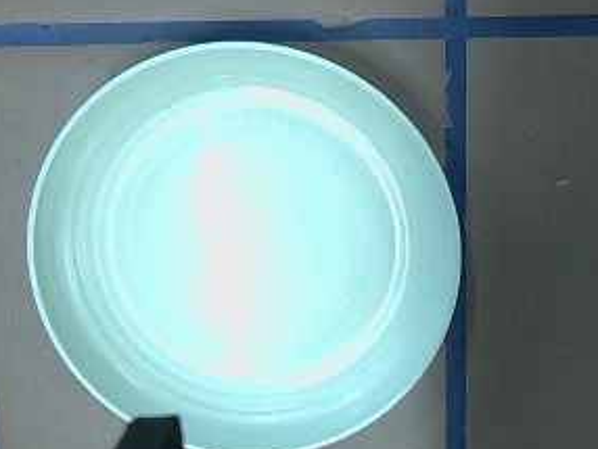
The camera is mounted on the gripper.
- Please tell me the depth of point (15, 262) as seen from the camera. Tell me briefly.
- It's roughly 49.3 cm from the lens.
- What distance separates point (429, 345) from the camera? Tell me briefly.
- The depth is 46.2 cm.
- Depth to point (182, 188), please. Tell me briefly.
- The camera is 46.7 cm from point (182, 188).
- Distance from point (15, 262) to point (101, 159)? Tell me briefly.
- Estimated: 7.4 cm.
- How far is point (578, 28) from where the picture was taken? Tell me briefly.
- The camera is 43.5 cm from point (578, 28).
